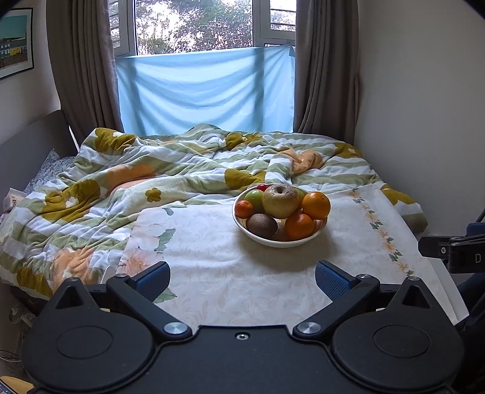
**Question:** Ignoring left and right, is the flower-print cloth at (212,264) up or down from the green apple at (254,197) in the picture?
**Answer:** Down.

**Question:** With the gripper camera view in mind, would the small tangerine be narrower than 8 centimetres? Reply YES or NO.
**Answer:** YES.

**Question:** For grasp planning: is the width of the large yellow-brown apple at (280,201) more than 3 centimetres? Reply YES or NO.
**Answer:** YES.

